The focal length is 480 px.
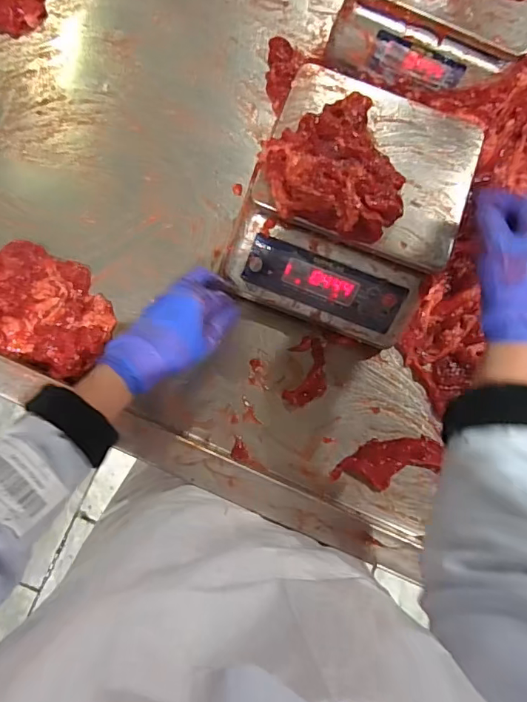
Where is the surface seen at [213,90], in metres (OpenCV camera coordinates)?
(-0.069, -0.360, 0.654)

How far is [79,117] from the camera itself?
62.4 cm

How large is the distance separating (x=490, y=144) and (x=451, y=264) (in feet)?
0.514

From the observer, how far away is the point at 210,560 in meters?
0.321

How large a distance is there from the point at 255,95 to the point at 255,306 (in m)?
0.302

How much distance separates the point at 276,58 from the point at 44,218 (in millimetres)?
384

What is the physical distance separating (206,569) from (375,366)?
1.218ft

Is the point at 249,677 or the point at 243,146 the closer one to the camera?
the point at 249,677

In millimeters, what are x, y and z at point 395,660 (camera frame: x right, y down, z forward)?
(57, 135, 218)

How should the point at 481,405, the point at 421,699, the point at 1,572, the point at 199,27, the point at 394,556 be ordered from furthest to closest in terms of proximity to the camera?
the point at 199,27
the point at 394,556
the point at 481,405
the point at 1,572
the point at 421,699

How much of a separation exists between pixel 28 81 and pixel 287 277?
0.443 m

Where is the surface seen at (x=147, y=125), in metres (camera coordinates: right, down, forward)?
(-0.157, -0.306, 0.638)

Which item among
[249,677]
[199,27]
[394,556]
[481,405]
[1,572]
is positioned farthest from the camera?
[199,27]

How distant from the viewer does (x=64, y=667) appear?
19.6 centimetres

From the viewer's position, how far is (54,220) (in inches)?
22.96

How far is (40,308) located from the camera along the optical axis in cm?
53.2

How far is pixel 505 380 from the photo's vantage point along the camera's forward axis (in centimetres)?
41.0

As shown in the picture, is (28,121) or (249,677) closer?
(249,677)

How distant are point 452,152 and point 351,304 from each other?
20.0cm

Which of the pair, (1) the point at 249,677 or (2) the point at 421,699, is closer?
(1) the point at 249,677

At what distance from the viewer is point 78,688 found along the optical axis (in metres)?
0.187

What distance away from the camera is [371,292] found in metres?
0.556

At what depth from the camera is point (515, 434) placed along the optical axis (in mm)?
394
